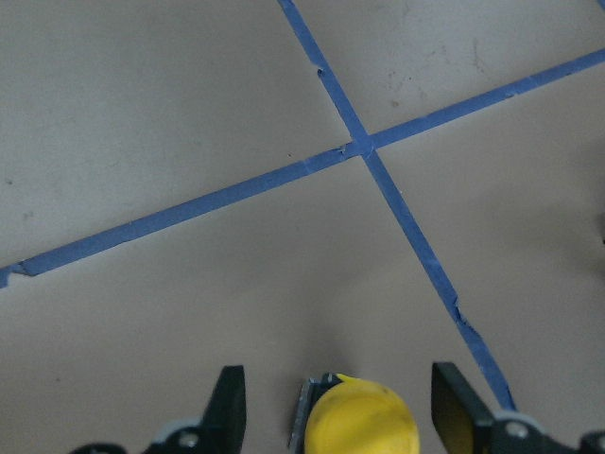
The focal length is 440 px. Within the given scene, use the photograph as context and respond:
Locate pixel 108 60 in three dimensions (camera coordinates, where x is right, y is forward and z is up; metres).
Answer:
(-0.120, 0.268, 0.102)

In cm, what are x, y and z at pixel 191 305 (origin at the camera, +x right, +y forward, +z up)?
(-5.8, 22.7, -4.1)

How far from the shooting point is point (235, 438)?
0.438 ft

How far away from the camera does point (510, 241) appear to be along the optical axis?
0.857 ft

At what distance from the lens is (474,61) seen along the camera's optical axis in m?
0.303

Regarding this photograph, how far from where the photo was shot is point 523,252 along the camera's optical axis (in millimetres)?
260

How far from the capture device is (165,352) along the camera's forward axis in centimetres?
21.9

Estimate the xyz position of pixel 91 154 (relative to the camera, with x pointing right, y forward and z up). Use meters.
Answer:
(-0.120, 0.247, 0.041)

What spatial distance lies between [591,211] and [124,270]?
0.279 meters

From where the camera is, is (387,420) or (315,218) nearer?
(387,420)

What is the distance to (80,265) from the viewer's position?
0.227 metres

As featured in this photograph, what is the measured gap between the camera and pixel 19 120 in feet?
0.816

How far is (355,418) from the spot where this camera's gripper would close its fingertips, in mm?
18

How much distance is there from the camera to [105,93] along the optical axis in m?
0.261

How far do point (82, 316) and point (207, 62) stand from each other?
0.545ft

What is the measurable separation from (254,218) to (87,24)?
166 millimetres

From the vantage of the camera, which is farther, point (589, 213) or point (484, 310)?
point (589, 213)

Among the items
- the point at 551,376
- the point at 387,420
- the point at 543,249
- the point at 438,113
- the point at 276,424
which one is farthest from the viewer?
the point at 438,113

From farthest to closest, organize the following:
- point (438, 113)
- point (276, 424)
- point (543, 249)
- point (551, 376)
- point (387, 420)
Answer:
point (438, 113), point (543, 249), point (551, 376), point (276, 424), point (387, 420)

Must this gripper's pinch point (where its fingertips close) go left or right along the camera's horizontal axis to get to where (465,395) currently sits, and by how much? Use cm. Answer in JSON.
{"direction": "right", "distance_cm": 3.5}

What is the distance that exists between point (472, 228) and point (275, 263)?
11.9 centimetres

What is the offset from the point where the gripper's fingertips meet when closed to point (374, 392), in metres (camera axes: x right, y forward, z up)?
(0.016, 0.014, -0.008)

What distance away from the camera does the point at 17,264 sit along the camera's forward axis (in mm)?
223

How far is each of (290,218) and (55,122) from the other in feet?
0.477

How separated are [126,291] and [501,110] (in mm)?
257

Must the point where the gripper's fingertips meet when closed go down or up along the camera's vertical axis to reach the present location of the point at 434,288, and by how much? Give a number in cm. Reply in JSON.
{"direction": "up", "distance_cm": 2.3}
